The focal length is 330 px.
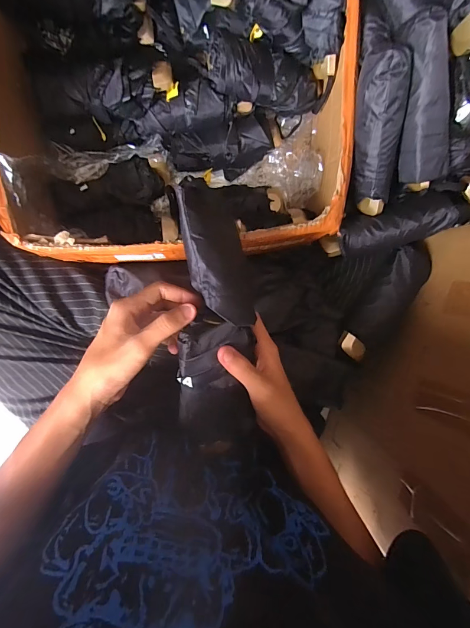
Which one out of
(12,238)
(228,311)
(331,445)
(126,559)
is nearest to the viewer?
(126,559)

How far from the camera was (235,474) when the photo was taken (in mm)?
343

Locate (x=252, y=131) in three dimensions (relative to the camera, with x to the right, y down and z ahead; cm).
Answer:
(2.6, -27.4, 49.8)

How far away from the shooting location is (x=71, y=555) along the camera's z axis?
0.217 meters

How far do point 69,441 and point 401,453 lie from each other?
1.244 ft

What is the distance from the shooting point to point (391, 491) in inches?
16.23

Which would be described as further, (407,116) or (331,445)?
(331,445)

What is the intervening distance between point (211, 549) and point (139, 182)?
0.456 metres

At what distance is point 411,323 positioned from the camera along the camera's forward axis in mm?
456

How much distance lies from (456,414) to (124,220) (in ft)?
1.628

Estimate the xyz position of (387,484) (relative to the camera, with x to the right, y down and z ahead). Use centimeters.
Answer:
(19.5, 21.7, 42.2)

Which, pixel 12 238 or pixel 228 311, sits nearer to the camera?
pixel 228 311

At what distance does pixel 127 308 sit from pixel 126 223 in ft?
0.826

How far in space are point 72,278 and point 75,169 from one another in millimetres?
160

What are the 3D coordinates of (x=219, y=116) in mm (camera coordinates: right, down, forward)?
(-22, -279, 466)

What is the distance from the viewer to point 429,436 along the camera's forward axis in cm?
38.0

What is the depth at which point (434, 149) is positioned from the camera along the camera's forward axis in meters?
0.372

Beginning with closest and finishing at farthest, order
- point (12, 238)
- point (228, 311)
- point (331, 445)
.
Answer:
point (228, 311) → point (12, 238) → point (331, 445)

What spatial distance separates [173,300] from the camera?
32.3cm

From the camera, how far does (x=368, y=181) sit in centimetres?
40.9

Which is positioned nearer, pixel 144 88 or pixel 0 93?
pixel 0 93

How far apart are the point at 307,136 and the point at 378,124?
0.631ft

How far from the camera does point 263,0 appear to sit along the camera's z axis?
0.385 metres
